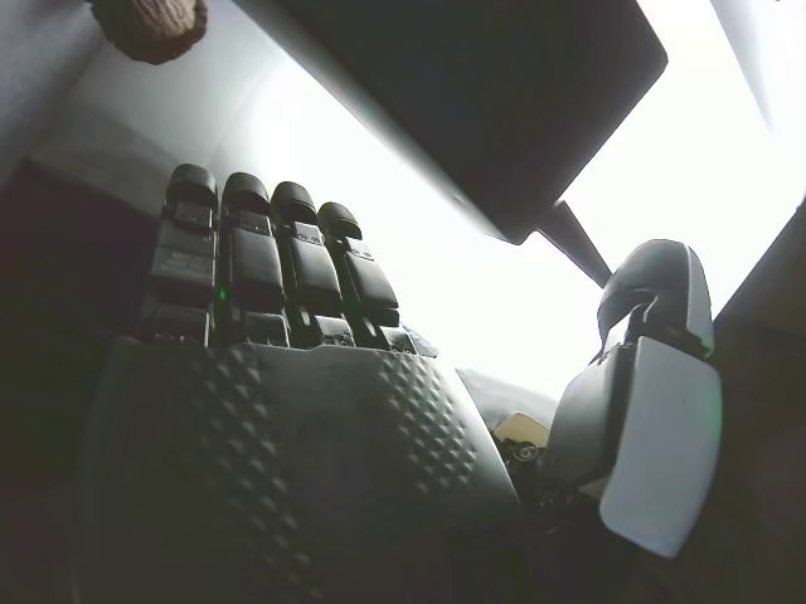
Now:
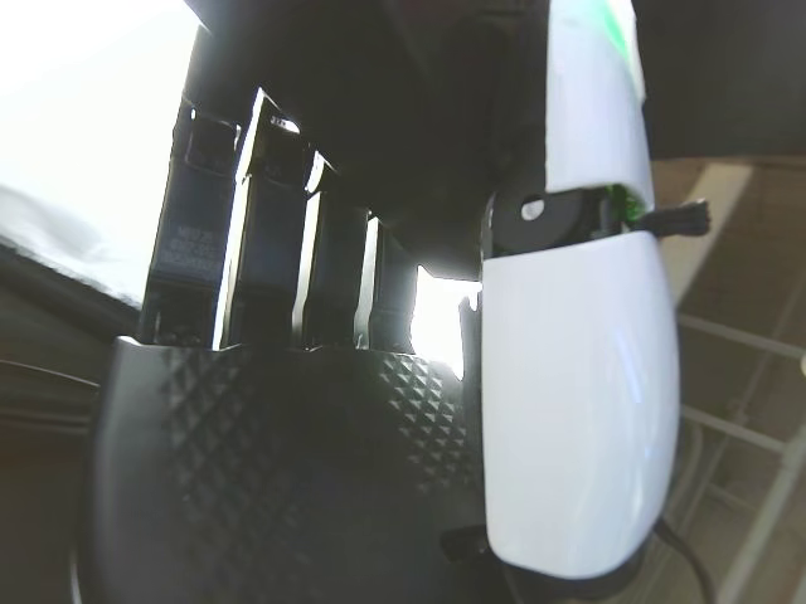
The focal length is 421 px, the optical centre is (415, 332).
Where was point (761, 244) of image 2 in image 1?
out of view
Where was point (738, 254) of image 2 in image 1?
out of view
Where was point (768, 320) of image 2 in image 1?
out of view
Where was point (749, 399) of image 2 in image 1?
out of view
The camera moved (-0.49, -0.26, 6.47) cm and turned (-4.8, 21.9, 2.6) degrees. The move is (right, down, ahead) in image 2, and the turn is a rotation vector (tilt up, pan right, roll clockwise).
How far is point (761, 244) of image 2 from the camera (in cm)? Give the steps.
Match in image 1: out of view, so can't triangulate
Depth by eye ≈ 227.2 cm
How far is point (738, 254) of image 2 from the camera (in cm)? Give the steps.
Match in image 1: out of view, so can't triangulate
Depth by eye ≈ 227.8 cm
